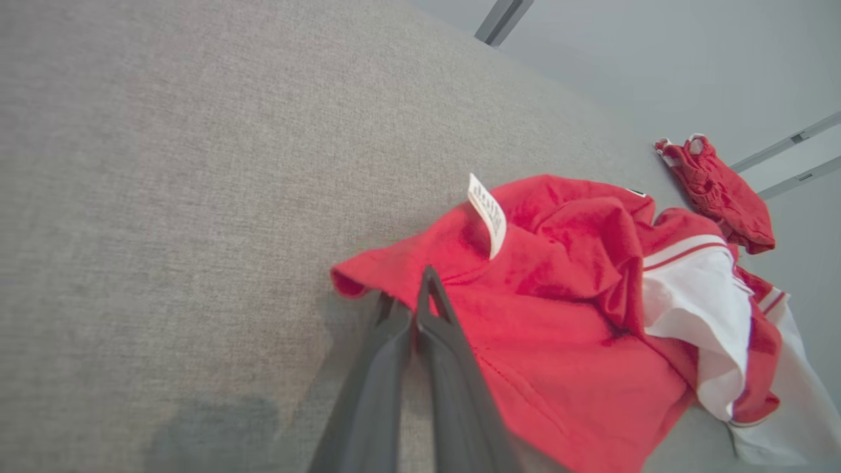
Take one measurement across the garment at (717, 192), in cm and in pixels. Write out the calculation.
Physical size ≈ 19.2 cm
Edge pixels: (674, 144), (769, 249)
Size in the image = sqrt((769 - 674)^2 + (249 - 144)^2) = 142 px
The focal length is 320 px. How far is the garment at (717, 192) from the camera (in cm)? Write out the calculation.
Depth = focal length * physical size / size in the image = 320 * 19.2 / 142 = 43.3 cm
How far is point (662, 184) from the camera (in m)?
0.408
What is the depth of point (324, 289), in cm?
14.4
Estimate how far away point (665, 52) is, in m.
0.672
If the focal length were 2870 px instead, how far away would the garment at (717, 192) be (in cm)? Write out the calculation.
Depth = focal length * physical size / size in the image = 2870 * 19.2 / 142 = 388.1 cm
